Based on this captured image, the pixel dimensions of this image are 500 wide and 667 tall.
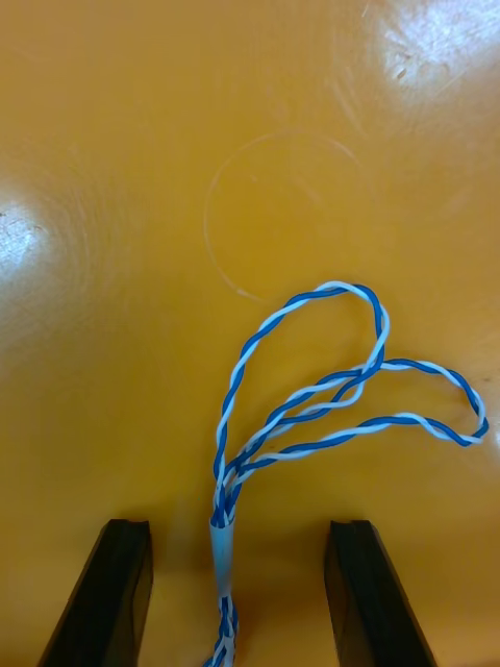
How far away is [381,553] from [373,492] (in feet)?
0.045

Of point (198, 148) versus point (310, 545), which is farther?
point (310, 545)

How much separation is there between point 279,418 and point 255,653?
0.253 feet

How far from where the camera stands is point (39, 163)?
0.077m

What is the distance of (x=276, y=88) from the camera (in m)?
0.072

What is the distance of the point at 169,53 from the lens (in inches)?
2.78

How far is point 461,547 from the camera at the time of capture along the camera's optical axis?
0.102 m

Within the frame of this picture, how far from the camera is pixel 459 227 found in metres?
0.078

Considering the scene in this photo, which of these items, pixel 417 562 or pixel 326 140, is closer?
pixel 326 140

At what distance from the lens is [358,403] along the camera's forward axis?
0.090 metres

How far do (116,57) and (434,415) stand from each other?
9.5cm

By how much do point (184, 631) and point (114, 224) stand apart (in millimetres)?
110

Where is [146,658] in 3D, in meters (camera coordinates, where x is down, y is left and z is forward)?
(0.094, 0.027, 0.117)

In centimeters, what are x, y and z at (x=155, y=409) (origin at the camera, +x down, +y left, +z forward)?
(1.7, 1.9, 9.2)

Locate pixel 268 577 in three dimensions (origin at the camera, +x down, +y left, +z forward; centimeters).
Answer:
(6.3, -0.7, 10.6)

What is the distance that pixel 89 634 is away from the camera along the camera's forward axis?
0.235 ft

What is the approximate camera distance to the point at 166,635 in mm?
114

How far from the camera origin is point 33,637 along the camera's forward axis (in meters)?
0.116

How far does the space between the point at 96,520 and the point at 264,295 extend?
0.233 feet

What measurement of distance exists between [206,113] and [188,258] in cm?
2.6

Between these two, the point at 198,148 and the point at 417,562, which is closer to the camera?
the point at 198,148
